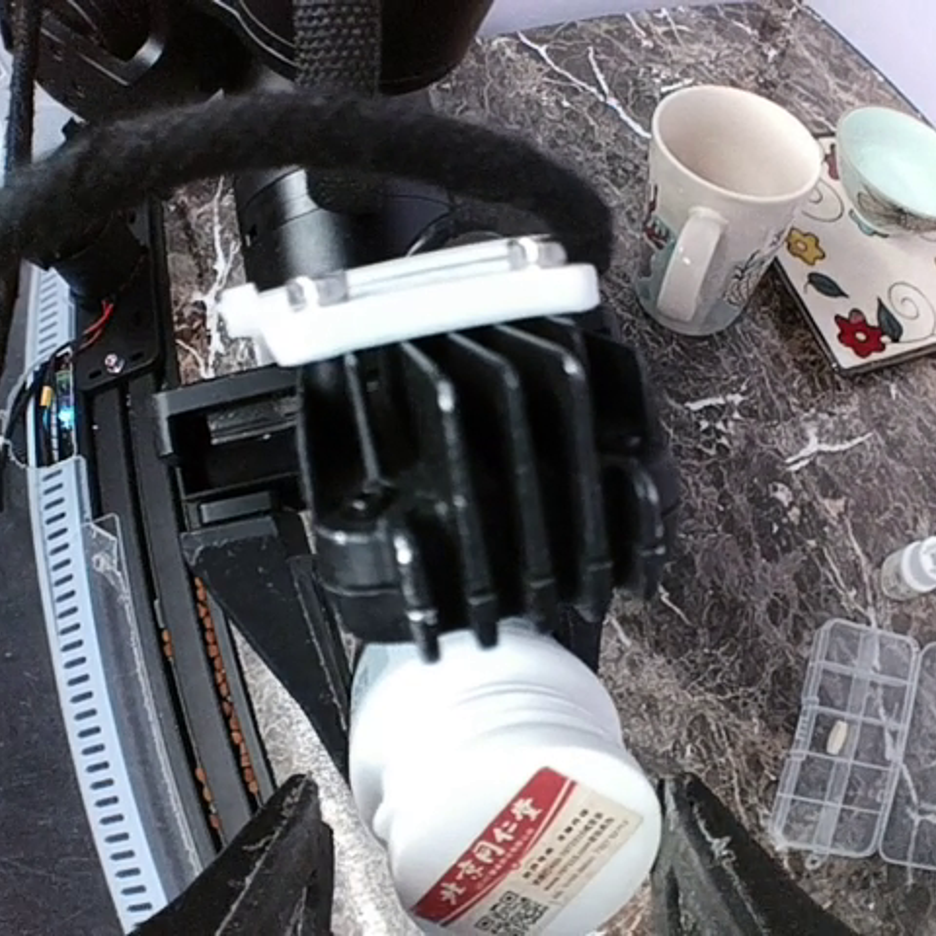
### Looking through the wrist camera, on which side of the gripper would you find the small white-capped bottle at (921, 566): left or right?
right

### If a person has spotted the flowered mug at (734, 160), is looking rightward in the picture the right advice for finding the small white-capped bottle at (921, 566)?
yes

